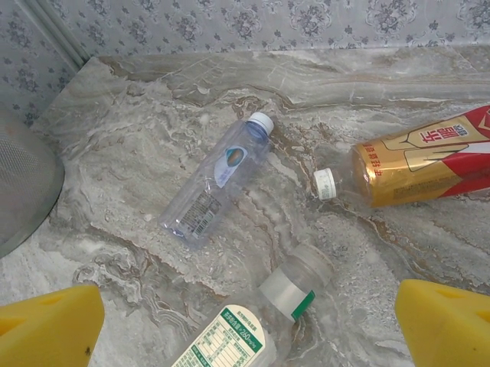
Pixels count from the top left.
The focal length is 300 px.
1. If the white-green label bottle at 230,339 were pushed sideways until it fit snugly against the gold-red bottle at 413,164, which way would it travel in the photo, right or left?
right
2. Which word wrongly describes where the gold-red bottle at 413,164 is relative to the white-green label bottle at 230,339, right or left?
left
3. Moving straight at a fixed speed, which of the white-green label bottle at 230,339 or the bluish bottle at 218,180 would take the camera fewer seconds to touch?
the white-green label bottle
